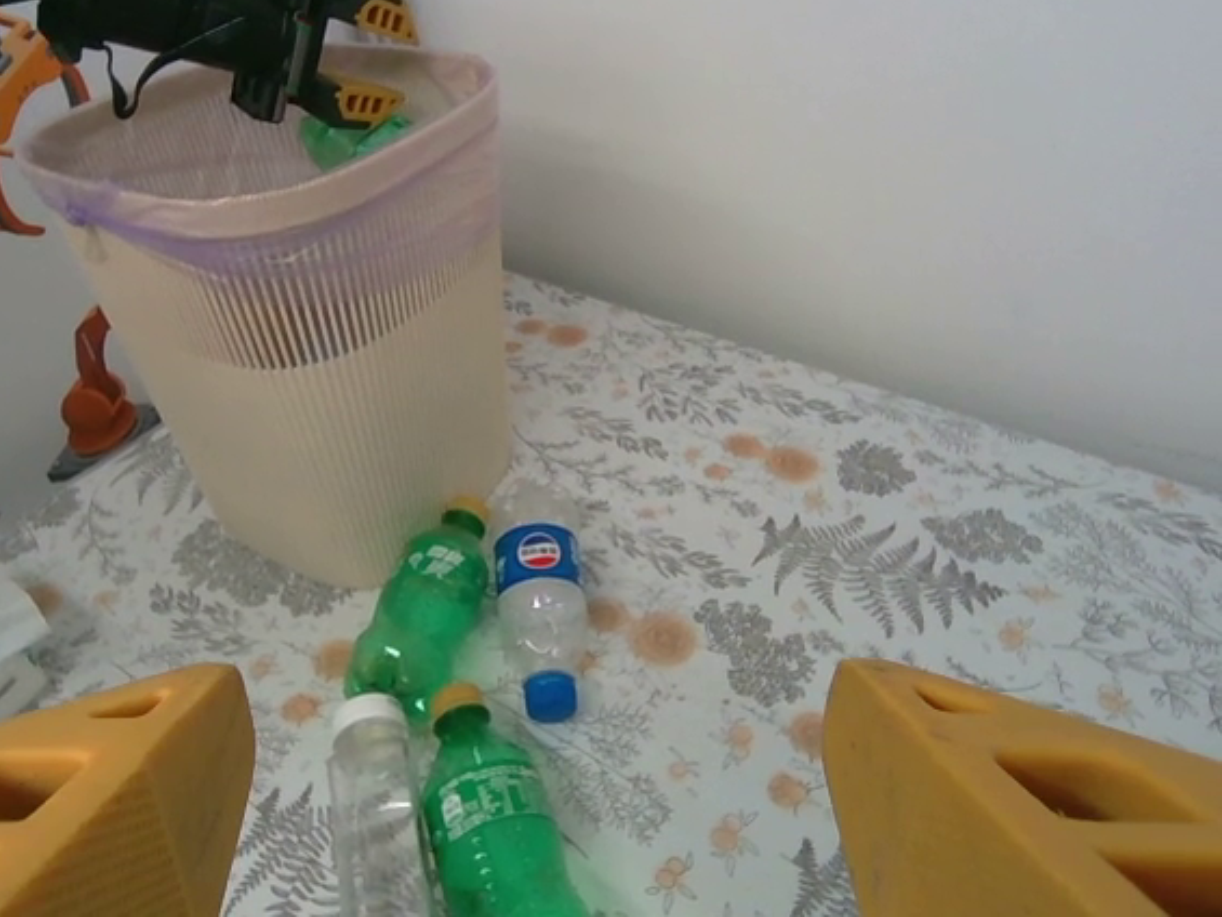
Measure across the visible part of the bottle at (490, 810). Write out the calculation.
True span ≈ 5.7 cm
Edge pixels: (430, 832), (544, 791)
Span in the image = √((544 - 430)² + (832 - 791)²) = 121 px
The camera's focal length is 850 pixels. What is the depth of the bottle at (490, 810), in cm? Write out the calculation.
Depth = focal length × true span / span in the image = 850 × 5.7 / 121 = 40.0 cm
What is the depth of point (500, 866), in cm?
38.1
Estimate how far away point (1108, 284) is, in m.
0.62
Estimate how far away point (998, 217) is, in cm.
64.3
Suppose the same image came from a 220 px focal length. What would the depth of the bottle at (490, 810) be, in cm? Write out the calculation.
Depth = focal length × true span / span in the image = 220 × 5.7 / 121 = 10.4 cm
